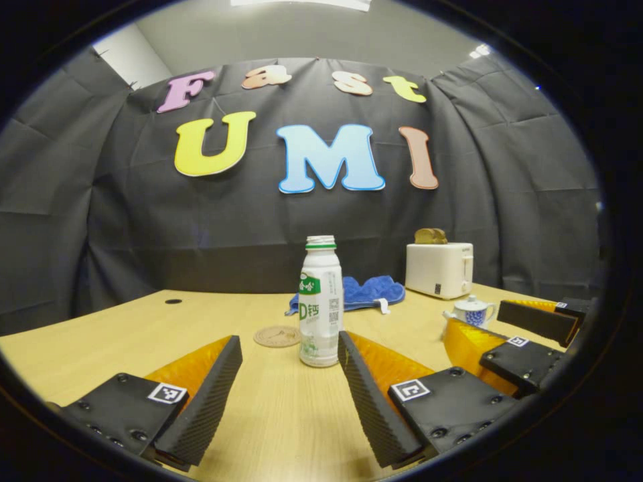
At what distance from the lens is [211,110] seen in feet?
2.263

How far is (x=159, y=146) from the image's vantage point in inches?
25.38

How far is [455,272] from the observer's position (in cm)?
52.6

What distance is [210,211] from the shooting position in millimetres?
685

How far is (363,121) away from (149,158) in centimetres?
92.4

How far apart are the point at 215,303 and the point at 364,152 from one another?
31.65 inches

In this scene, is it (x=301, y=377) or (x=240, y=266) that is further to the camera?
(x=240, y=266)

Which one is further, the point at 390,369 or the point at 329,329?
the point at 329,329

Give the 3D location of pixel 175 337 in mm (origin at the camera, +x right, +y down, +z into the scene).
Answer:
(-306, 242, 342)

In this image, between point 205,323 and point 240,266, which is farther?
point 240,266

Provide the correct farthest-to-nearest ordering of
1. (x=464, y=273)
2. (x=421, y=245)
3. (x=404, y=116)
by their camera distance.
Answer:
(x=404, y=116), (x=421, y=245), (x=464, y=273)

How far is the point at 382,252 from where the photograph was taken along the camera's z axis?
0.757 m

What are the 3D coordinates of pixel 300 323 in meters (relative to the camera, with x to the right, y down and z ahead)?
(-0.027, 0.135, 0.289)

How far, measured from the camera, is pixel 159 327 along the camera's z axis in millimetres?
377

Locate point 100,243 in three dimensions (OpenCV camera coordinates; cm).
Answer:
(-90.5, 0.5, 52.9)

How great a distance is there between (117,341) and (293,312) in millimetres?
458

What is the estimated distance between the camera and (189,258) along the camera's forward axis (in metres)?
0.683

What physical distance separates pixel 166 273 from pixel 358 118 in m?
1.071

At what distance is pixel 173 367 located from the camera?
75 millimetres

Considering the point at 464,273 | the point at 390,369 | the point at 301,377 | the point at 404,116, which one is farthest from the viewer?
the point at 404,116

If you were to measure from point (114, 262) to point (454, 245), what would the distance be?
50.04 inches

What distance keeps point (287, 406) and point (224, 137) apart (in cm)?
93.2

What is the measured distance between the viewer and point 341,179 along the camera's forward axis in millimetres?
728
